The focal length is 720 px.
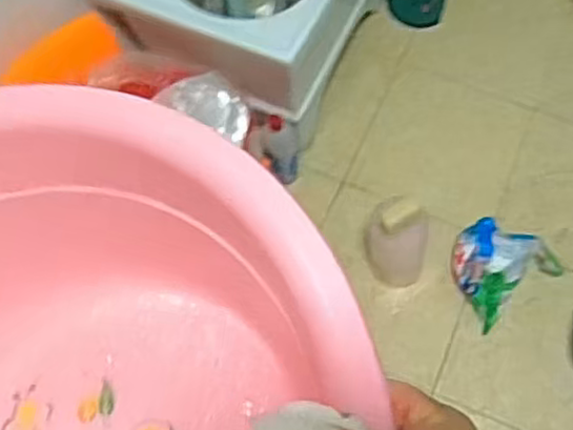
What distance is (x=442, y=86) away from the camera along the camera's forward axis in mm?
1620

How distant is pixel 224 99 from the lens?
0.96 metres

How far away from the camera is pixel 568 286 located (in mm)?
1380

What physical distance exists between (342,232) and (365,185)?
11.8cm

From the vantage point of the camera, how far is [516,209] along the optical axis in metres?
1.48

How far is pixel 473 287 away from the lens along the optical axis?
1.37 metres

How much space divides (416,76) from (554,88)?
316 millimetres

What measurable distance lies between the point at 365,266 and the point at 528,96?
54.8cm

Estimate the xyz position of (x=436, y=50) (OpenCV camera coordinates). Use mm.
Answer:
(354, -386, 1647)

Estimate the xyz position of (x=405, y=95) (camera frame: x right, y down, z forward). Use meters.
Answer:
(0.272, -0.274, 1.619)

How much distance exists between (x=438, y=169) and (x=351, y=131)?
0.22 m

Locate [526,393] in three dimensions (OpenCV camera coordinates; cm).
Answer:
(44.9, 33.3, 134.4)

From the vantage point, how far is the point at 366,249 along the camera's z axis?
1444 mm

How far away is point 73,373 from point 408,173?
1.02m

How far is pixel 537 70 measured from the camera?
1.59m

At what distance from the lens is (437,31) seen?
1652 millimetres

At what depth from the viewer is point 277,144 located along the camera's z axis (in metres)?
1.42
